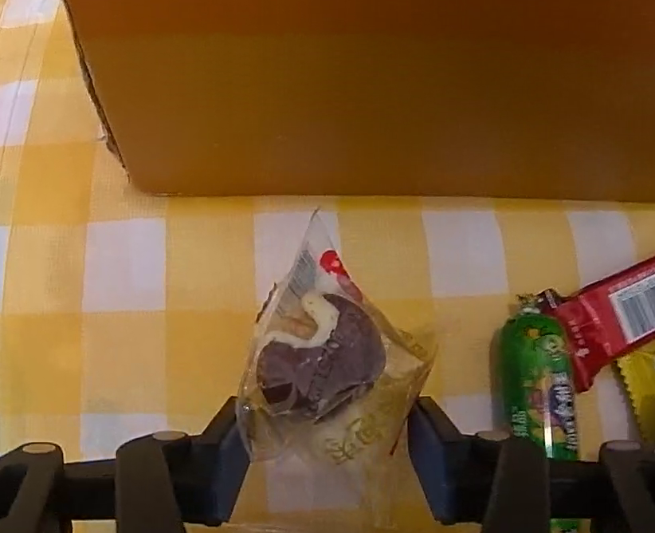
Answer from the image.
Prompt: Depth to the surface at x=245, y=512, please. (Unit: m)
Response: Looks like 0.162 m.

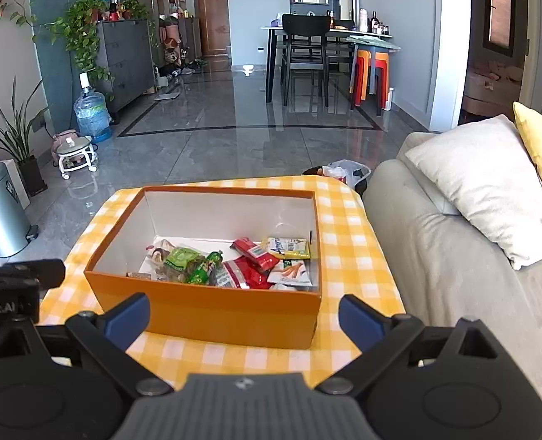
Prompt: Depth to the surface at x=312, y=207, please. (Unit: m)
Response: Looks like 0.504 m.

